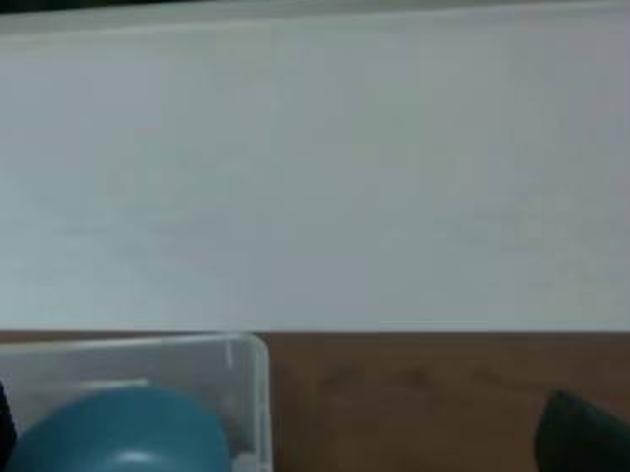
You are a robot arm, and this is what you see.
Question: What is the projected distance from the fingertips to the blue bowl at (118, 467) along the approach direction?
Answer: Still 25 cm.

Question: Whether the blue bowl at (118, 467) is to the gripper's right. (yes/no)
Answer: no

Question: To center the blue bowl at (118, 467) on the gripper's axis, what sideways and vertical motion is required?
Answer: You'd move 12 cm left and 29 cm down.

